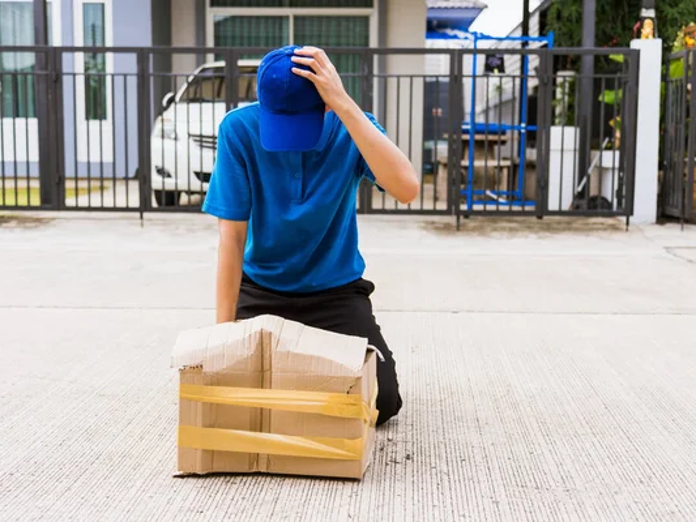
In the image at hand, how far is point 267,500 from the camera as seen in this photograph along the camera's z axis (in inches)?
106

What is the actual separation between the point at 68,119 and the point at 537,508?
13.1 meters

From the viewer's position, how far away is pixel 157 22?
14.1 meters

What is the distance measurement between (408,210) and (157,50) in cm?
272

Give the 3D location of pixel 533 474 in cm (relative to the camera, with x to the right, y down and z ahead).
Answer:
(55, 63, 292)

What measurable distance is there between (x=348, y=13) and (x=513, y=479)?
1231 centimetres

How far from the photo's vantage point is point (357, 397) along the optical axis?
273 centimetres

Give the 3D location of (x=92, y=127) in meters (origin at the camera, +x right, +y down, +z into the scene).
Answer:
(-3.74, -1.96, 14.60)

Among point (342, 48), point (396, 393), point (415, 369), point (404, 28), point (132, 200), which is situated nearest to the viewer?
point (396, 393)

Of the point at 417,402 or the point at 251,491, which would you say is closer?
the point at 251,491

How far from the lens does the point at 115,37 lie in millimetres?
14213

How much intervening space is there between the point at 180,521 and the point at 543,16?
15.0 metres

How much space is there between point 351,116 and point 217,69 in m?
10.1

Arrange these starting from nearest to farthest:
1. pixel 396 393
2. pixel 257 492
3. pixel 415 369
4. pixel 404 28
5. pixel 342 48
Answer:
pixel 257 492
pixel 396 393
pixel 415 369
pixel 342 48
pixel 404 28

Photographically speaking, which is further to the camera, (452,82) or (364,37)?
(364,37)

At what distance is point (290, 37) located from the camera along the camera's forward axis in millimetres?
14657

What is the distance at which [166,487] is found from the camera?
9.21 feet

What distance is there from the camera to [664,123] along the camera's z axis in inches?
389

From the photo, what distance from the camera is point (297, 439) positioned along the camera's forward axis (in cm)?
277

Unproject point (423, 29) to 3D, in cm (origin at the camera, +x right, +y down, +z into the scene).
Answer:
(109, -335, 1434)

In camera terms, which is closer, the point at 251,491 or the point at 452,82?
the point at 251,491

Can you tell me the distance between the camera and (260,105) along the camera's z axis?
9.25ft

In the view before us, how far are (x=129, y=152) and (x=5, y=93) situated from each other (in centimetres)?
205
